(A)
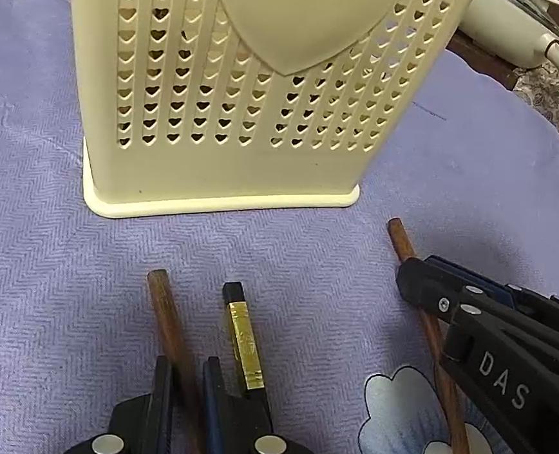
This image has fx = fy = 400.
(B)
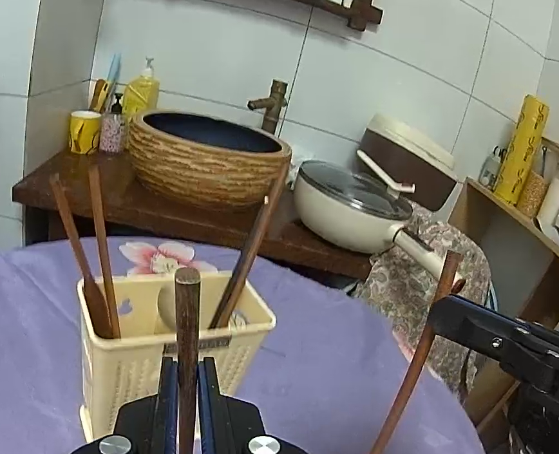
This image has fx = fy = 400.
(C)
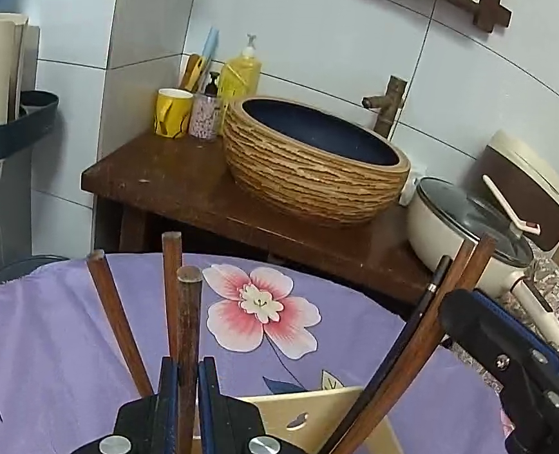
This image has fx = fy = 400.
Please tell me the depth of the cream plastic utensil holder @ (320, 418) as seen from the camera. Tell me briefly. Somewhere near 224 mm.
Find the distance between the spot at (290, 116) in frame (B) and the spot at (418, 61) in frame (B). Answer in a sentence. That's roughly 473 mm.
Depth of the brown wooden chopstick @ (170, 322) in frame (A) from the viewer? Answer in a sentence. I'd estimate 131 mm.
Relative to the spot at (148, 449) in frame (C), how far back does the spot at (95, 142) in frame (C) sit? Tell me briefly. Approximately 626 mm.
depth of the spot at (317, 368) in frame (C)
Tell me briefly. Roughly 433 mm.
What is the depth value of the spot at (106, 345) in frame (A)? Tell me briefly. About 120 mm.
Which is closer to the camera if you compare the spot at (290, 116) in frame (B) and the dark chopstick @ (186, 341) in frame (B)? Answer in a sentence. That would be the dark chopstick @ (186, 341) in frame (B).
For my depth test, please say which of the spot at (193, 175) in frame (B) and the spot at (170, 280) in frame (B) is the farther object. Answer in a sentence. The spot at (193, 175) in frame (B) is further.
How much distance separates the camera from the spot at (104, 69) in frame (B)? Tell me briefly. Close to 1043 mm.
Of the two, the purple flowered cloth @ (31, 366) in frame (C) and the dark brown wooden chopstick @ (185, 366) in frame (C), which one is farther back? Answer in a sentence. The purple flowered cloth sits farther back.
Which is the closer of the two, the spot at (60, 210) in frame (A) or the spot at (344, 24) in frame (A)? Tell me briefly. The spot at (344, 24) in frame (A), it seems.
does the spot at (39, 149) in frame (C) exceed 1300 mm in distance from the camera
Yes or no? No
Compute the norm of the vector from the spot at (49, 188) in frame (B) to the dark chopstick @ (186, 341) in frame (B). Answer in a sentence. It's about 767 mm.
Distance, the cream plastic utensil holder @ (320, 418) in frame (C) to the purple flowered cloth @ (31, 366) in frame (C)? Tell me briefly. Around 267 mm.
